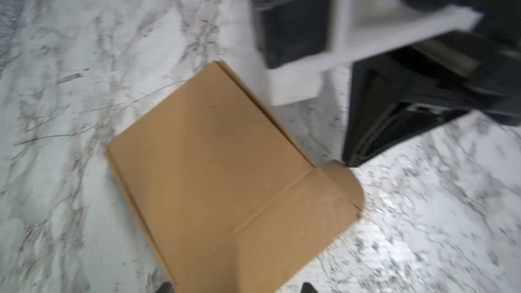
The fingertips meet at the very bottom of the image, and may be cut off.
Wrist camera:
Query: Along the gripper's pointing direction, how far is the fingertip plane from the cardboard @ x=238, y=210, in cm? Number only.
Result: 7.4
